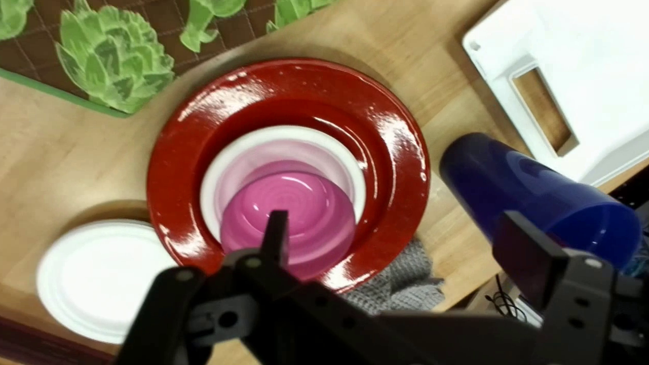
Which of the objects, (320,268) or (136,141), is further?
(320,268)

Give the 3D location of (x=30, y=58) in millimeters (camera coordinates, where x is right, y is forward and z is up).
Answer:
(-198, 254, 83)

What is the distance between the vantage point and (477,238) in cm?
43.3

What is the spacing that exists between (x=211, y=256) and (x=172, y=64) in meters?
0.184

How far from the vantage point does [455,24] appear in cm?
31.9

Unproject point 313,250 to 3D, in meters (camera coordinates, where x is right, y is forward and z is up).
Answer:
(-0.011, 0.376, -0.068)

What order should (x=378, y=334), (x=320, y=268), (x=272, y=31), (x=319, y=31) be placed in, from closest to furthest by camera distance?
1. (x=378, y=334)
2. (x=272, y=31)
3. (x=319, y=31)
4. (x=320, y=268)

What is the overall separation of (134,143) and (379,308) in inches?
11.34

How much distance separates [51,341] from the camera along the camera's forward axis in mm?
390

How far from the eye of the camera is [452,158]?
1.182 feet

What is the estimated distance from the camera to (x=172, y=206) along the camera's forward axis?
33.2cm

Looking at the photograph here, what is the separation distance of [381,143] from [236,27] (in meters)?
0.156

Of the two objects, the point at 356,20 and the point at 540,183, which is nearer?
the point at 540,183

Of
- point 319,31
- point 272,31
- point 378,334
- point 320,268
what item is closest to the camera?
point 378,334

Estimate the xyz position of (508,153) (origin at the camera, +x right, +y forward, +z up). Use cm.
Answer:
(15.7, 32.2, 2.5)

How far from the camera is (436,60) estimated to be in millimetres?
331

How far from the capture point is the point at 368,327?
0.081m

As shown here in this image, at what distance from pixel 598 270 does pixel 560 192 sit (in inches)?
6.52

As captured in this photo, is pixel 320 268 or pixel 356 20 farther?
pixel 320 268

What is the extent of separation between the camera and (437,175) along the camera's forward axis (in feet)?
1.265

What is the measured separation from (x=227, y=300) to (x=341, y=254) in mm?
249

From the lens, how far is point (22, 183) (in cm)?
32.2

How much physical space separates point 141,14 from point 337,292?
309mm
